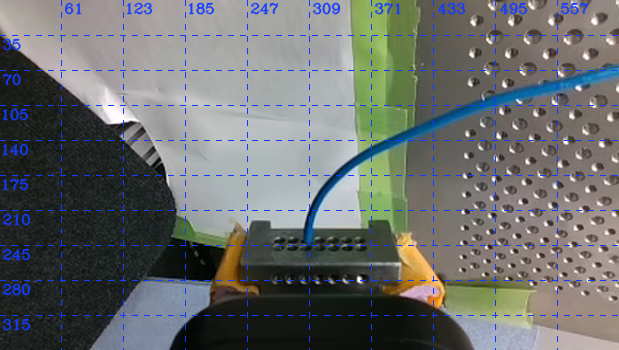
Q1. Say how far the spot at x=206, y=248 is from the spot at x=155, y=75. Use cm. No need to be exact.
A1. 60cm

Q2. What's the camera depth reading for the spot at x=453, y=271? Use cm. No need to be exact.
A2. 42cm

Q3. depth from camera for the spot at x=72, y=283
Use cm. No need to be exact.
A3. 45cm

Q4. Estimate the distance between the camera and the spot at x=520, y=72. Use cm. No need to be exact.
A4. 26cm

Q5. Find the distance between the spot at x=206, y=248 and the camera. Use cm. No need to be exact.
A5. 96cm

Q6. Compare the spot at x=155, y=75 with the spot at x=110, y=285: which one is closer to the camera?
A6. The spot at x=155, y=75

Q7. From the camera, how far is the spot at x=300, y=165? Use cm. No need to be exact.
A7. 40cm

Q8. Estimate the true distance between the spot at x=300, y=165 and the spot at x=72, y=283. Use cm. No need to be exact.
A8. 26cm

